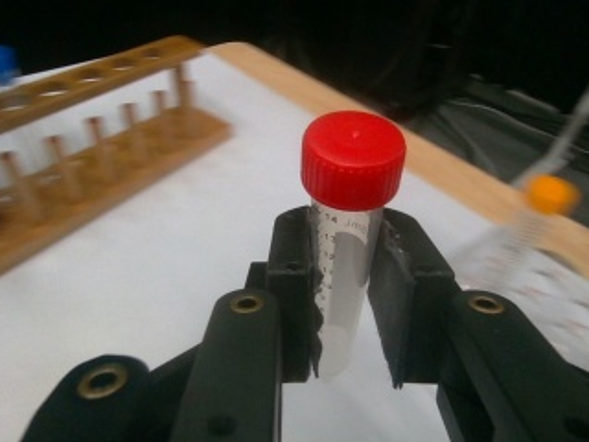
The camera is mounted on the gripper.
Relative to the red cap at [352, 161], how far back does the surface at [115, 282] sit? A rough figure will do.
22 cm

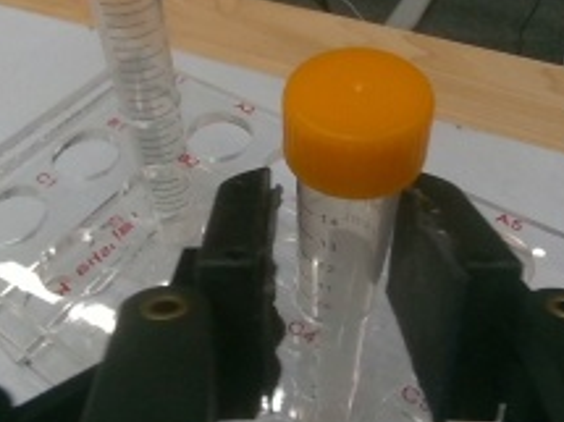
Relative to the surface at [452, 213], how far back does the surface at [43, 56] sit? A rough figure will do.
21 cm

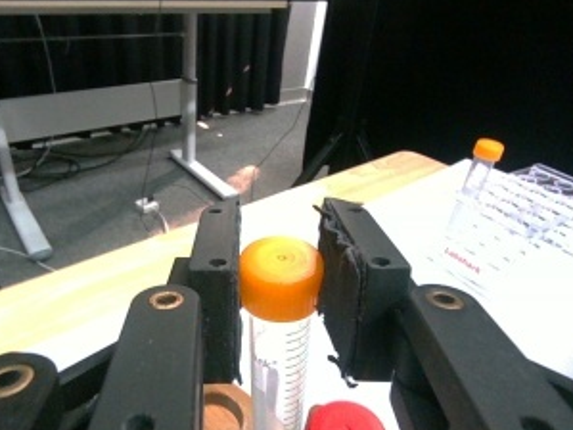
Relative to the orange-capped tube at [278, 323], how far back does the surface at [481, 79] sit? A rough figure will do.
108 cm

